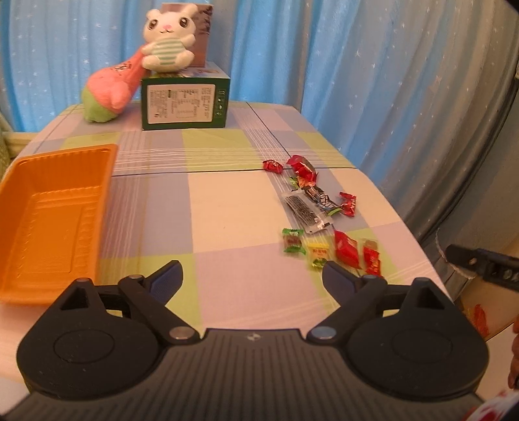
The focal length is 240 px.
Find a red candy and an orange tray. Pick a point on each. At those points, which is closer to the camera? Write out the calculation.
Red candy: at (271, 165), depth ≈ 45.8 cm
Orange tray: at (53, 196), depth ≈ 31.2 cm
Comparison: 31.2 < 45.8
Closer to the camera: orange tray
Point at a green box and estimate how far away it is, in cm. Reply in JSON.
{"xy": [190, 98], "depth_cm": 49.9}
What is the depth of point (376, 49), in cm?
65.3
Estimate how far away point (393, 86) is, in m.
0.77
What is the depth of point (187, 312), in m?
0.24
